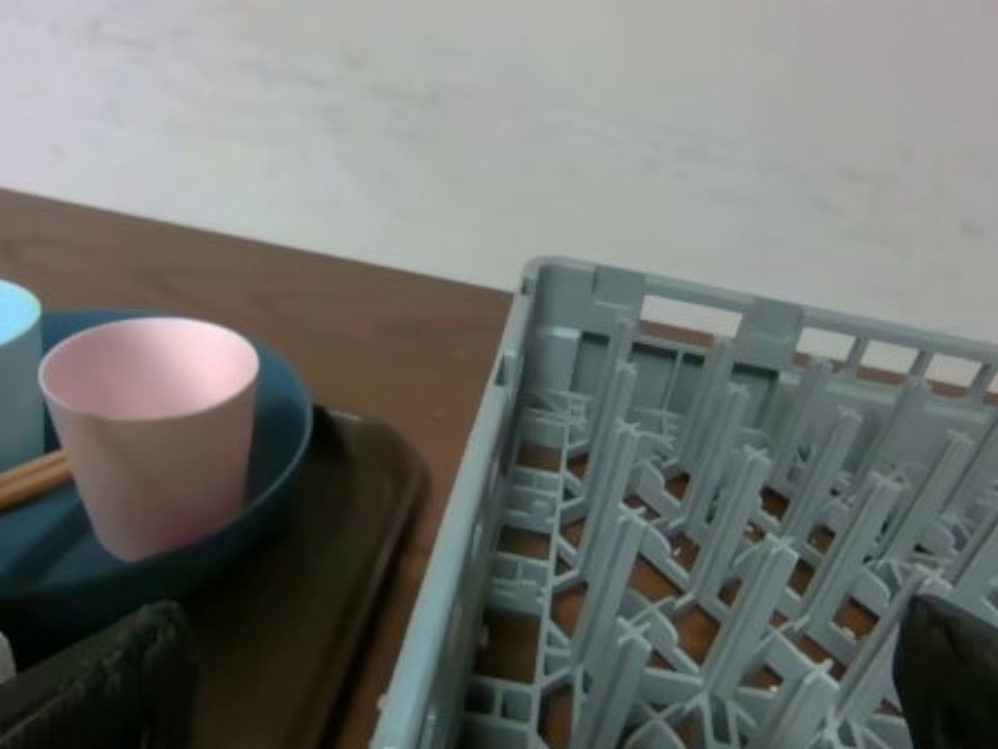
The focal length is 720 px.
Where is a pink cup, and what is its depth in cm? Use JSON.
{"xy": [147, 378], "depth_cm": 30.2}
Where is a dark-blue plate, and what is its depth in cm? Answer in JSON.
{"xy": [25, 567], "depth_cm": 28.3}
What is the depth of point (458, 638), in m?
0.21
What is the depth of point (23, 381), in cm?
27.7
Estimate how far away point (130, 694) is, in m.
0.08
